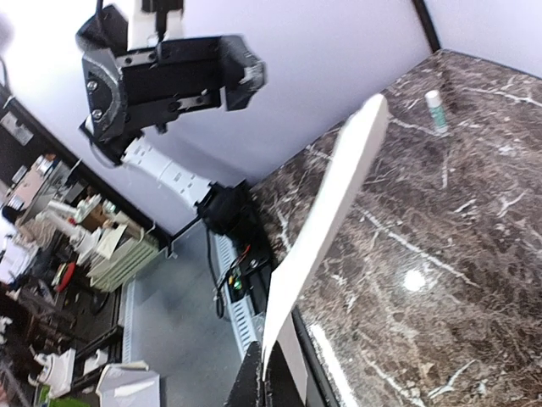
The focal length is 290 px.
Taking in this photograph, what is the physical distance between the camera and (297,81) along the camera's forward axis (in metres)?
0.680

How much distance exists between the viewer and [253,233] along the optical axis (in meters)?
0.621

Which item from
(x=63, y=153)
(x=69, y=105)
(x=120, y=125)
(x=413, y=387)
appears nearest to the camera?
(x=120, y=125)

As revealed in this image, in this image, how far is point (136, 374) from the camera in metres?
0.517

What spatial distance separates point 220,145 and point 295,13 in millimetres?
378

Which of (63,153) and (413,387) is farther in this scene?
(63,153)

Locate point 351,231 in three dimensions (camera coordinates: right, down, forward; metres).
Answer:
(0.155, 0.048, 0.490)

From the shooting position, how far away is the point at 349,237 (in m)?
0.485

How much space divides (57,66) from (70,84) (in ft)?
0.191

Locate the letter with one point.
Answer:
[334,216]

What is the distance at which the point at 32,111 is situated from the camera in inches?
21.15

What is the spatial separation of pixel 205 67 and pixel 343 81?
58.4 cm

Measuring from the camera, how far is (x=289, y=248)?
0.556 m

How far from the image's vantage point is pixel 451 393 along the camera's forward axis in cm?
24.2

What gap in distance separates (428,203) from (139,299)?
75.6 cm

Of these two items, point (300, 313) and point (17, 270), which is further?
point (17, 270)

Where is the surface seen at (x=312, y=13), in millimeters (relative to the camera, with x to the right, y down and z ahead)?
(121, -461, 596)

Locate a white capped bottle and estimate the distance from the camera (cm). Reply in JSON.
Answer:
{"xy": [434, 111], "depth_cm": 46.4}

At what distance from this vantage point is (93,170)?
0.673 m
